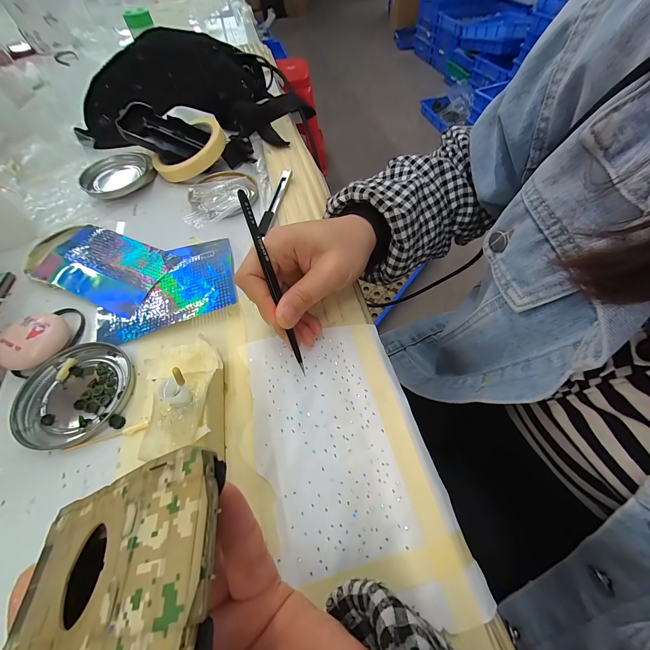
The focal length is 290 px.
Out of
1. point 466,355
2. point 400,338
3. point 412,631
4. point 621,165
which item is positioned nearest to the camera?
point 412,631

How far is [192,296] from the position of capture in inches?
10.17

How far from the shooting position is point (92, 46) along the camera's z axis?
759mm

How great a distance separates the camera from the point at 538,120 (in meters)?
0.208

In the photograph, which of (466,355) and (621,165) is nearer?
(621,165)

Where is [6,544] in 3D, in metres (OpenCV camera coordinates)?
(-0.188, 0.129, 0.170)

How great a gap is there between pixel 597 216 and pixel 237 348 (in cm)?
25.7

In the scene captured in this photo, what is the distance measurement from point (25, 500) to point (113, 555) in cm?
17.3

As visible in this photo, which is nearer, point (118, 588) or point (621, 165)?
point (118, 588)

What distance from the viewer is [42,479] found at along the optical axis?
0.620ft

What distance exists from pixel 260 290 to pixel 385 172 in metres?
0.191

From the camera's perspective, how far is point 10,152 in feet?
1.577

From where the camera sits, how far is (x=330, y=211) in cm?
27.2

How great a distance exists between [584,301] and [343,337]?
16.1 cm

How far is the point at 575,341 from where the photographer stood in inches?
7.45

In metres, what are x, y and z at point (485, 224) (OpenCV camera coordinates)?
(0.184, -0.116, 0.332)

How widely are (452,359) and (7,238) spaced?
0.498 metres

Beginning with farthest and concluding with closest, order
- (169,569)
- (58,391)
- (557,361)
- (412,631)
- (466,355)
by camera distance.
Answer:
(466,355) > (58,391) > (557,361) > (412,631) > (169,569)

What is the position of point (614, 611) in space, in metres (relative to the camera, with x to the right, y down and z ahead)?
(0.199, 0.197, 0.199)

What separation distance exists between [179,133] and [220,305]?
11.16 inches

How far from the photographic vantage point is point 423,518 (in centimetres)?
16.8

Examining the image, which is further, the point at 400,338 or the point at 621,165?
the point at 400,338

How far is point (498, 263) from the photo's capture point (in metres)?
0.231
